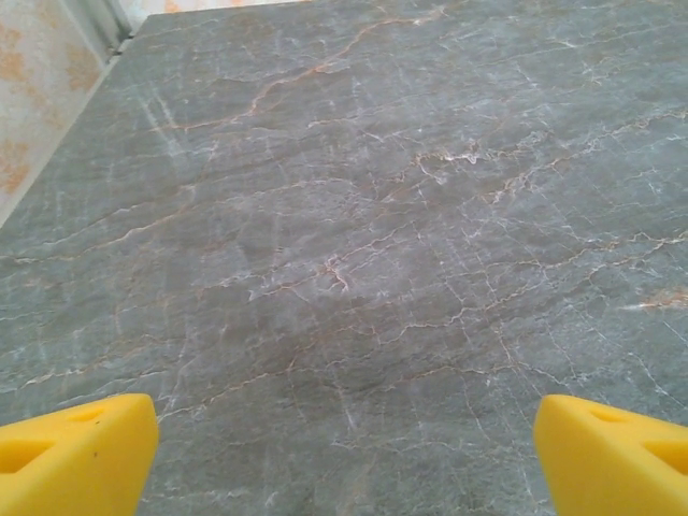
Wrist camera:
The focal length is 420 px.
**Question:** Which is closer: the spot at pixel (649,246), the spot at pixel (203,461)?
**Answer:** the spot at pixel (203,461)

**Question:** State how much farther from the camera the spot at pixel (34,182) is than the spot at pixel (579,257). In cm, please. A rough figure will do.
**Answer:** 9 centimeters

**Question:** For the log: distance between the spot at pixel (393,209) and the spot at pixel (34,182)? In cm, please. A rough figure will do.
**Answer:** 25 centimeters

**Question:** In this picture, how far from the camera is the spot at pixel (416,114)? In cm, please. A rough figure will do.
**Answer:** 28 centimeters

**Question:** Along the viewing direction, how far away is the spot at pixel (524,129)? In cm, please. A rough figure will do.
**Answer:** 26 centimeters

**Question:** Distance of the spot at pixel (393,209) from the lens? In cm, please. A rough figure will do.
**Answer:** 24 centimeters

